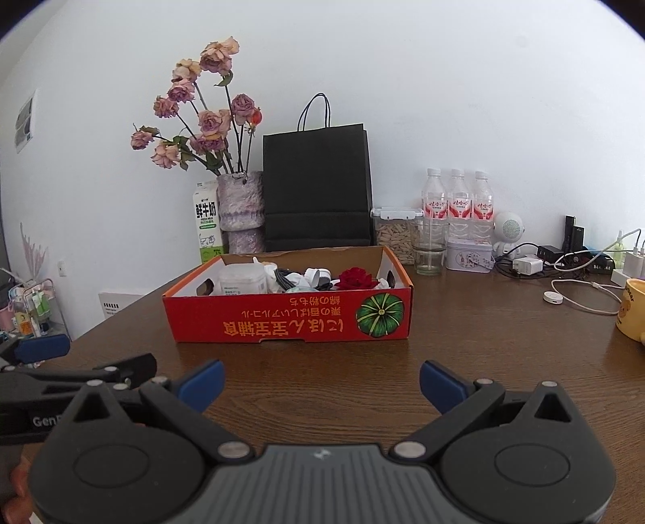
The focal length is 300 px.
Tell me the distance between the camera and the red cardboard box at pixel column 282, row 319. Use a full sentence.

The red cardboard box at pixel column 282, row 319 appears at a camera distance of 36.7 centimetres.

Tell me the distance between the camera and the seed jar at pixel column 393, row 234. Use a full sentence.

The seed jar at pixel column 393, row 234 appears at a camera distance of 65.9 centimetres.

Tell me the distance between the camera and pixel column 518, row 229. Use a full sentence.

Pixel column 518, row 229 appears at a camera distance of 61.2 centimetres.

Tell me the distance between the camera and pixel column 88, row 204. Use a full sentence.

Pixel column 88, row 204 appears at a camera distance of 98.8 centimetres.

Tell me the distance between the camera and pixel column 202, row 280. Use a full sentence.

Pixel column 202, row 280 appears at a camera distance of 48.2 centimetres.

